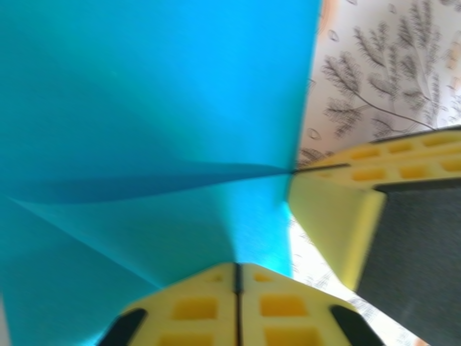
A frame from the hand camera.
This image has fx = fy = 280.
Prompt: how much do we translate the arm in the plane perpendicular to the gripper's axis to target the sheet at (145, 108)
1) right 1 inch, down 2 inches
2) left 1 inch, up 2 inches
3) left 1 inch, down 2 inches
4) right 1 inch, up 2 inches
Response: 2

